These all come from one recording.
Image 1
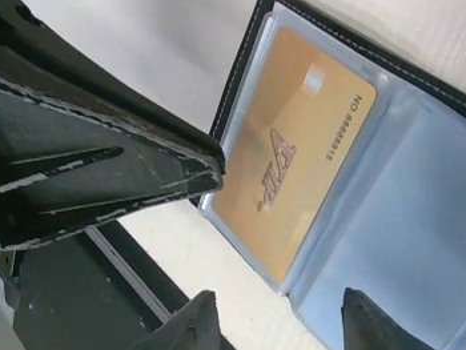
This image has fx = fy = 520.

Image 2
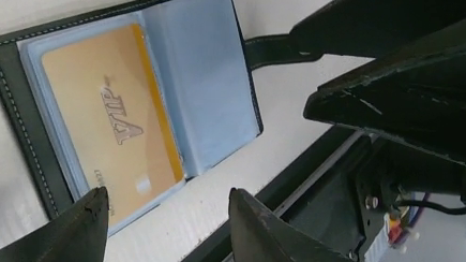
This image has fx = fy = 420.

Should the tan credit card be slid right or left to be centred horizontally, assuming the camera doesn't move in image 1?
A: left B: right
A
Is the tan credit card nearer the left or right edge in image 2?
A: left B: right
A
